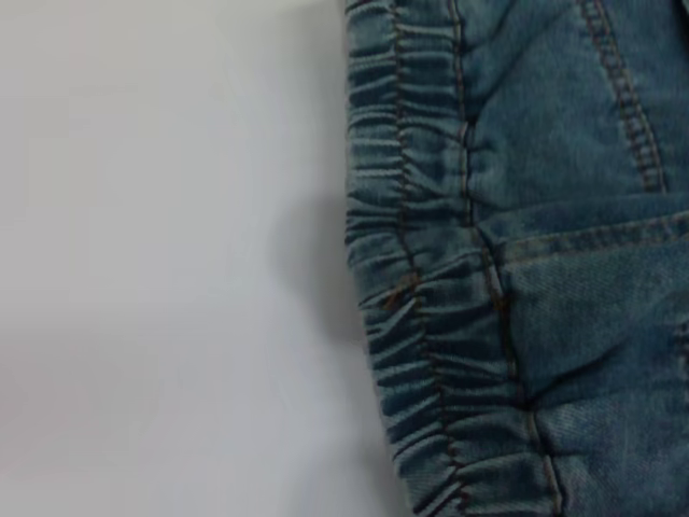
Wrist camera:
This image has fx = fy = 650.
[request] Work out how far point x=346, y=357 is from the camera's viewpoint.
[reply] Around 8in
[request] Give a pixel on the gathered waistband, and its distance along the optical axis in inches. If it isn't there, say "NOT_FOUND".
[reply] x=420, y=292, 8in
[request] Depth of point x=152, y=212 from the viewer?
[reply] Around 9in
